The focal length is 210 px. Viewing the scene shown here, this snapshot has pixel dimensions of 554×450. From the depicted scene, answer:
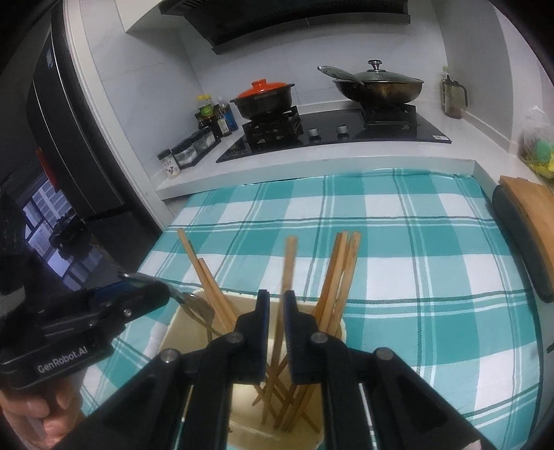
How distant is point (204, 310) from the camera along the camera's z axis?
0.194 meters

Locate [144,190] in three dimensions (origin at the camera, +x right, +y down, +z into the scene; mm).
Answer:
(-467, -180, 660)

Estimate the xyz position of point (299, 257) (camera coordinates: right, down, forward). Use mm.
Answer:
(45, 31, 361)

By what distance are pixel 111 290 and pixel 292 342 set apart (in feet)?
0.484

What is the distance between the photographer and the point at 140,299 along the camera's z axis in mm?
118

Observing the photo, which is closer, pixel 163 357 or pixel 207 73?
pixel 163 357

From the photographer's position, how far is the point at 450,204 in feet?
1.073

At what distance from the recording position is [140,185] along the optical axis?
25.13 inches

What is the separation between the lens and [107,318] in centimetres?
8.8

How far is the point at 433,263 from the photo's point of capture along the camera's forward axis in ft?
0.871

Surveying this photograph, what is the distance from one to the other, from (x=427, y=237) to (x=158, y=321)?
20.26 inches

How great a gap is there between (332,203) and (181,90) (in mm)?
900

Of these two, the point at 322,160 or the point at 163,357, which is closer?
the point at 163,357

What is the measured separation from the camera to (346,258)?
0.454 feet

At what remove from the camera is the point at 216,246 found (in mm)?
449

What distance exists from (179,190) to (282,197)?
0.398 m

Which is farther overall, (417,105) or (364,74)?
(417,105)
